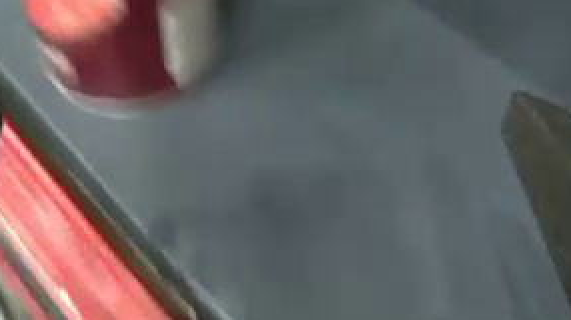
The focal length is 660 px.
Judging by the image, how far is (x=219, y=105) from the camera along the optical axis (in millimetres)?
232

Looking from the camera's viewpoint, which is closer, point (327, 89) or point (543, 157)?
point (543, 157)

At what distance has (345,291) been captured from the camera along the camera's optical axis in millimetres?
202

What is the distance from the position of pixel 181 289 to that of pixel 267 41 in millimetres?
102

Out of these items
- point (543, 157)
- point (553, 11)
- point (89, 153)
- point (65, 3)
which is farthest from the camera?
point (553, 11)

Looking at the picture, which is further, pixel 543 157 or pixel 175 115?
pixel 175 115

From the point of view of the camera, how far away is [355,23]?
0.842 ft

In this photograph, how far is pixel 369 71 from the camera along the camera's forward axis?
0.803 ft

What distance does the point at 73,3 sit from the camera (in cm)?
17.7

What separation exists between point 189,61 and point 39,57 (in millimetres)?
63

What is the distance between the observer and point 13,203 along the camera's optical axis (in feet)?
0.747

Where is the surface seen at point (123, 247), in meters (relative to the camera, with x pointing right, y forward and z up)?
(-0.052, 0.205, -0.028)

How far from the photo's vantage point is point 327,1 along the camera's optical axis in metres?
0.261

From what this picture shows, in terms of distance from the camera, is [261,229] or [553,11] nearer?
[261,229]

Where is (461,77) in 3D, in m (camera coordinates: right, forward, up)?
(0.063, 0.246, 0.031)

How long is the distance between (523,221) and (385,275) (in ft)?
0.162

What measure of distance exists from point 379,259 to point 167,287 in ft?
0.215

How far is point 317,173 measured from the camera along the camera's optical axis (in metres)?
0.221

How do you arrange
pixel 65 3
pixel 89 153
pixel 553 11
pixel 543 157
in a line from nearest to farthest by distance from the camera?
pixel 543 157
pixel 65 3
pixel 89 153
pixel 553 11

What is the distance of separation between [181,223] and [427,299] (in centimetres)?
7.8

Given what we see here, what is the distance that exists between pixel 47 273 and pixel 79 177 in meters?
0.040

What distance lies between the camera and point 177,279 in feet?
0.652

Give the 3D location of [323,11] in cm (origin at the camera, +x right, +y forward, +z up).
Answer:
(1.4, 25.9, 5.9)
